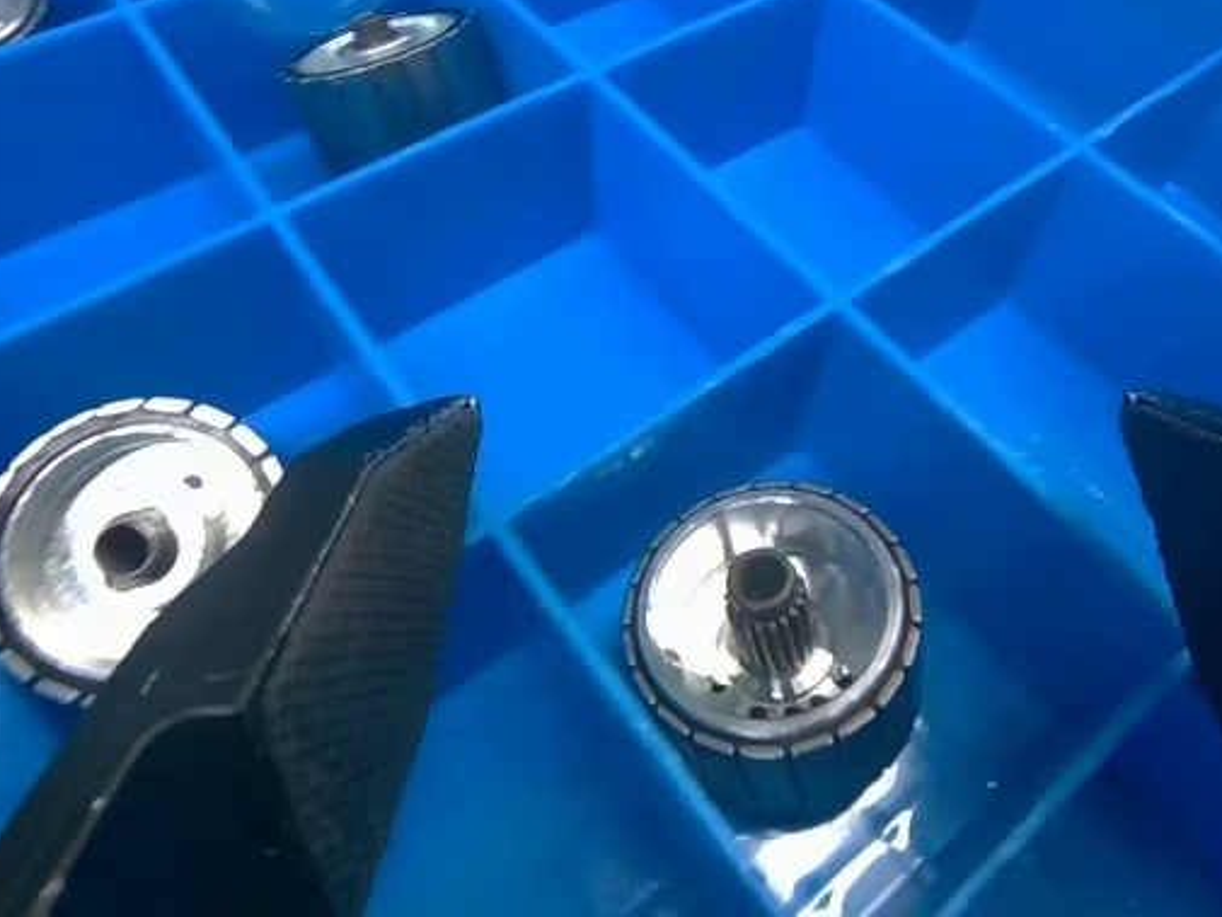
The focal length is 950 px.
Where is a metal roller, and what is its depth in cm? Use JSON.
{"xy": [768, 642], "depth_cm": 11.0}
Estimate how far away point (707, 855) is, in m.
0.09
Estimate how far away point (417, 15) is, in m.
0.17
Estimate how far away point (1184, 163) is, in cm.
18.1
